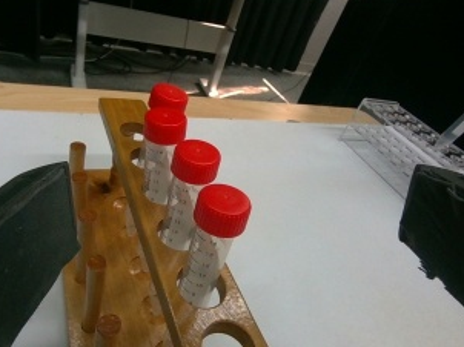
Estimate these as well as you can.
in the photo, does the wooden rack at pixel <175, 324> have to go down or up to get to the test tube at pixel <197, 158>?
up
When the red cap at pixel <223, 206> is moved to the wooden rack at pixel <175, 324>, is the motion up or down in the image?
down
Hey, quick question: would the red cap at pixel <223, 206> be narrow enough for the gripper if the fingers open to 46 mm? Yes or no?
yes
